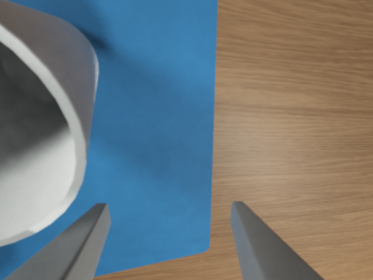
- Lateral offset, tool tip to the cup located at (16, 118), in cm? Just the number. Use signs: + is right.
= -9.4
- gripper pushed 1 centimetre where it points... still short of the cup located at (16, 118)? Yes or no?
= Yes
